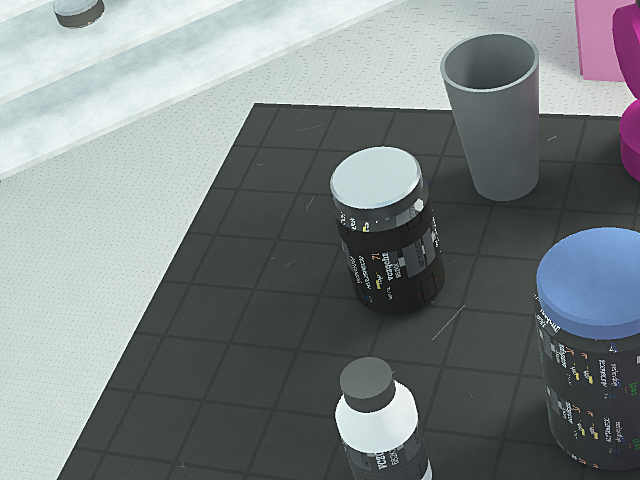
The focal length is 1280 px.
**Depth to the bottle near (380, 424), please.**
Around 72.0cm

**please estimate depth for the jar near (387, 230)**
Around 81.9cm

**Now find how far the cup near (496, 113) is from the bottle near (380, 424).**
Around 26.0cm

